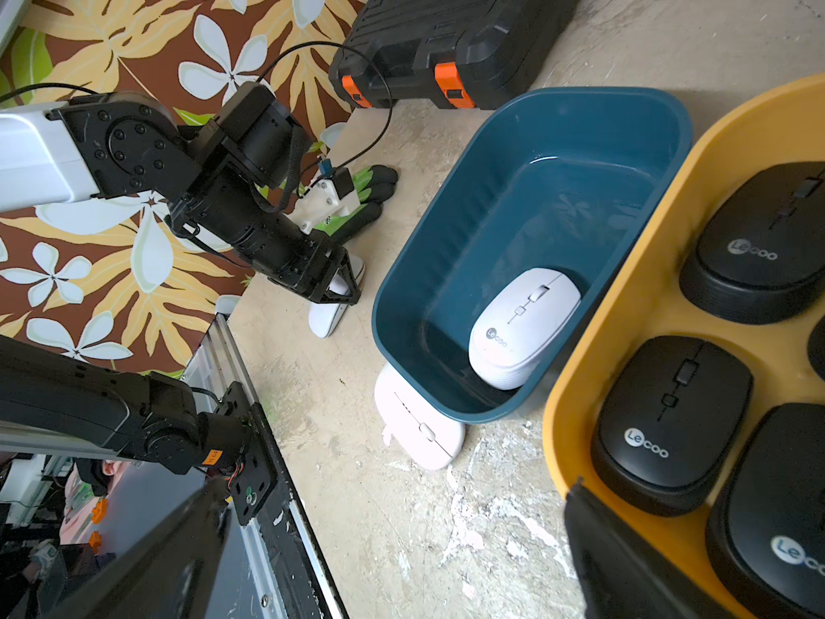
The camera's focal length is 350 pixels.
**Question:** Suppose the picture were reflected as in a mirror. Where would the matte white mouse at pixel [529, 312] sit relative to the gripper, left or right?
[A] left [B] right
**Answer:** [A]

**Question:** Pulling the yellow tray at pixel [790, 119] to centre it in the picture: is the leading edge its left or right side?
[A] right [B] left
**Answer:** [B]

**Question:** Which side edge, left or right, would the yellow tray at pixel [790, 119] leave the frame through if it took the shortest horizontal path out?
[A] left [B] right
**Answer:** [B]

